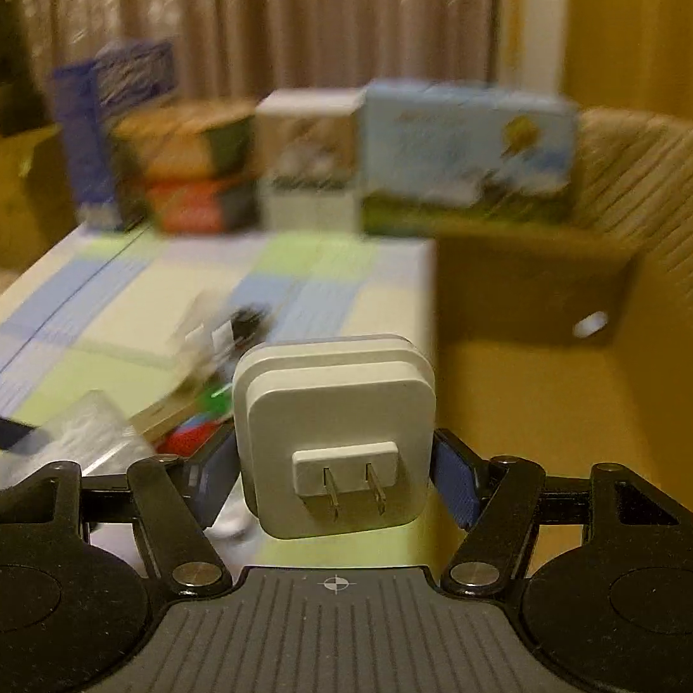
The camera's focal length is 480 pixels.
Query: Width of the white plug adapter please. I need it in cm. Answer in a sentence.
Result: Edge to edge, the white plug adapter spans 5.0 centimetres.
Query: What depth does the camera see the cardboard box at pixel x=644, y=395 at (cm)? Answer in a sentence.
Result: In this image, the depth of the cardboard box at pixel x=644, y=395 is roughly 35.8 centimetres.
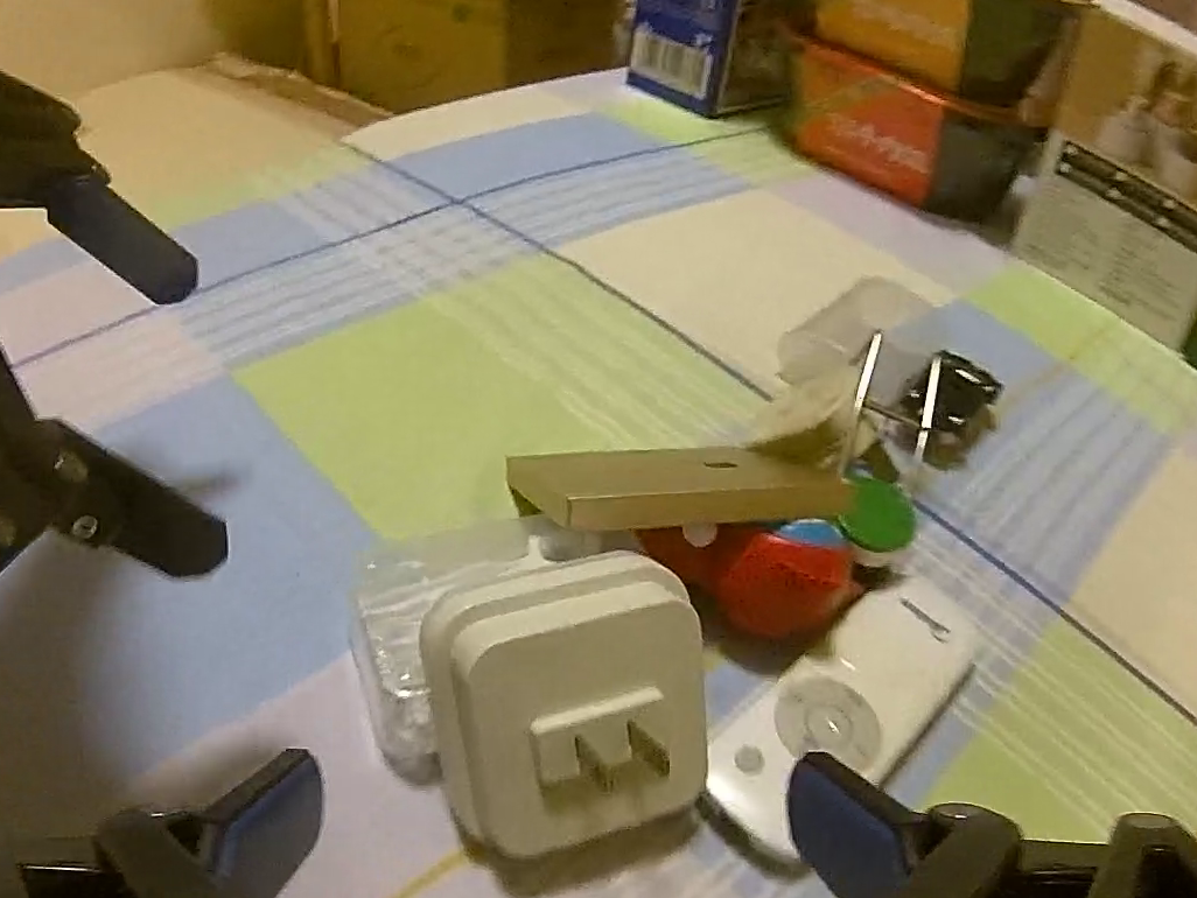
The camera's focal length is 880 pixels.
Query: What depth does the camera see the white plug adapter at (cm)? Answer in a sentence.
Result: In this image, the depth of the white plug adapter is roughly 18.6 centimetres.
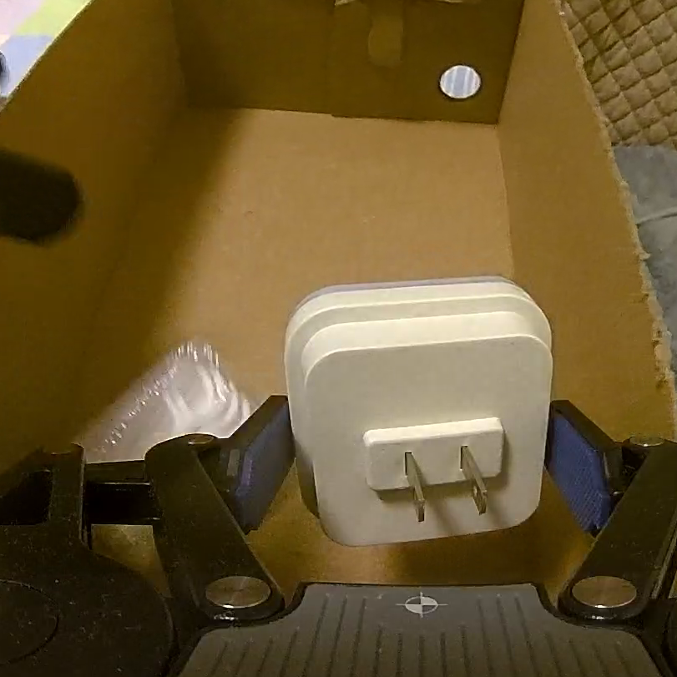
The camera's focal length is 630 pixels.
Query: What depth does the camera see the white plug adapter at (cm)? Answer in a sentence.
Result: In this image, the depth of the white plug adapter is roughly 11.8 centimetres.
